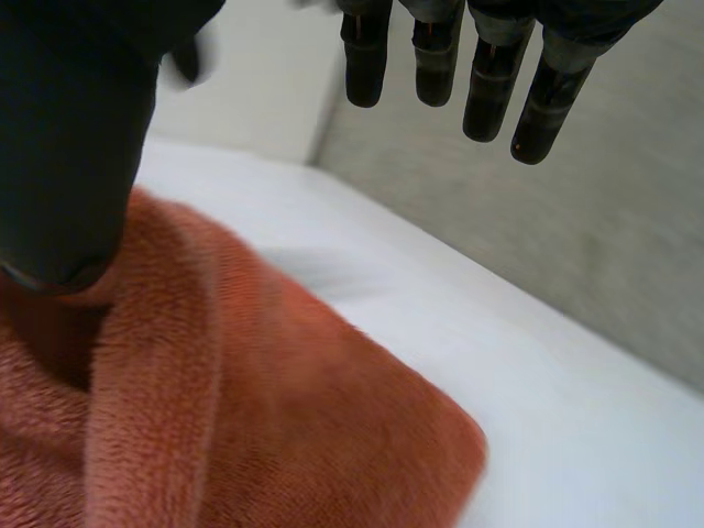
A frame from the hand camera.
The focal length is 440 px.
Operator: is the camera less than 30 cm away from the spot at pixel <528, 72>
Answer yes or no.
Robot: No
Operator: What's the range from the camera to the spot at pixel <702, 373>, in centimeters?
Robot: Around 54.4 cm
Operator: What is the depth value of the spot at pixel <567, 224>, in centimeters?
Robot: Around 64.1 cm
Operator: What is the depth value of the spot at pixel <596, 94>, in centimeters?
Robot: Around 60.5 cm
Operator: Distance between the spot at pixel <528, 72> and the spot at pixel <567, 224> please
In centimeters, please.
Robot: Around 24.3 cm
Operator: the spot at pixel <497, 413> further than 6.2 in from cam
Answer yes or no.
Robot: Yes
